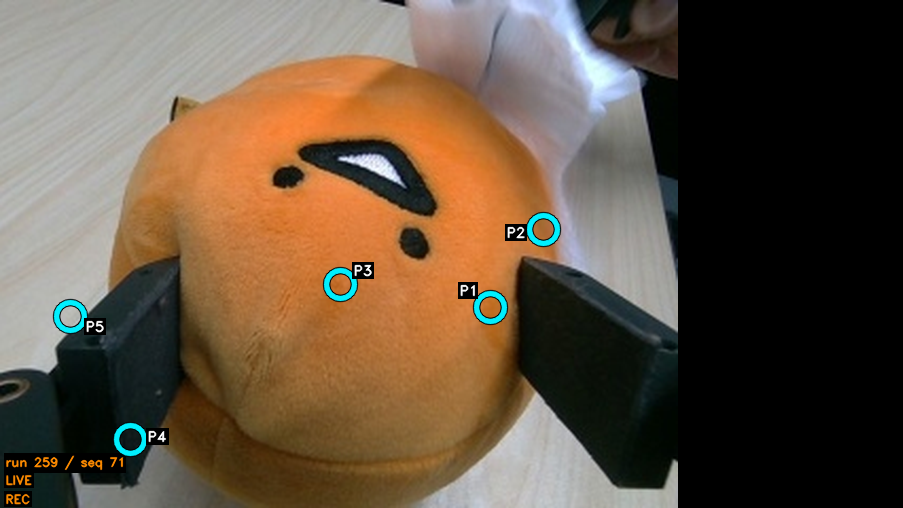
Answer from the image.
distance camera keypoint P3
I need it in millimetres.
76 millimetres
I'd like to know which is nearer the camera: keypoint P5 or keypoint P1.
keypoint P1
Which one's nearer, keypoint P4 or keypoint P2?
keypoint P4
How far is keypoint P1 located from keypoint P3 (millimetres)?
30 millimetres
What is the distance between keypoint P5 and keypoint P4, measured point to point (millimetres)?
125 millimetres
